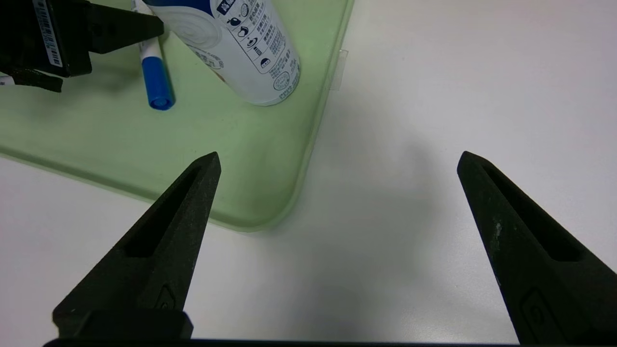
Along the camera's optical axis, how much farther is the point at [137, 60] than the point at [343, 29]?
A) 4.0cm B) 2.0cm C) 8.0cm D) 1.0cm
A)

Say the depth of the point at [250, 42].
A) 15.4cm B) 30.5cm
A)

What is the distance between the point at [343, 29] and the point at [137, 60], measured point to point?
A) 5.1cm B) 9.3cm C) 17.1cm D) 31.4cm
C)

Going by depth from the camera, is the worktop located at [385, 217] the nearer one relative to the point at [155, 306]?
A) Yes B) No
B)

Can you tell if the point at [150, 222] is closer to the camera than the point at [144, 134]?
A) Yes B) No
A)

